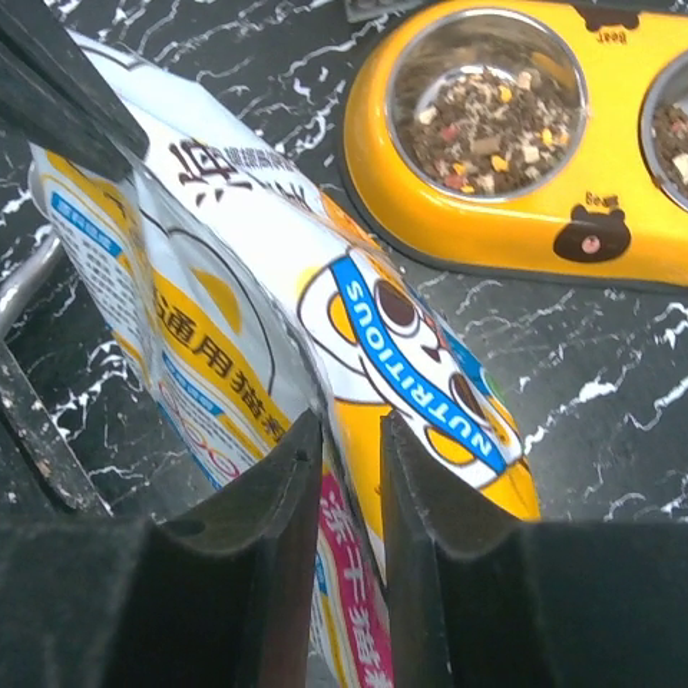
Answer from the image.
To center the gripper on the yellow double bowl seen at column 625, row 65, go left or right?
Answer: right
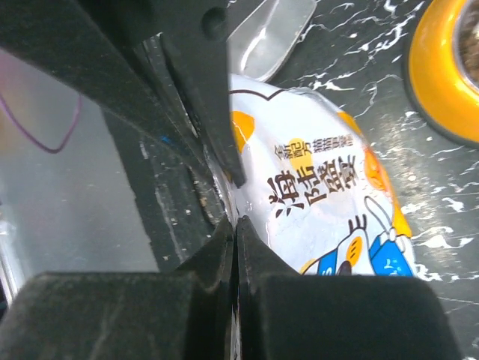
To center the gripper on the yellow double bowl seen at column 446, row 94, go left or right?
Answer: right
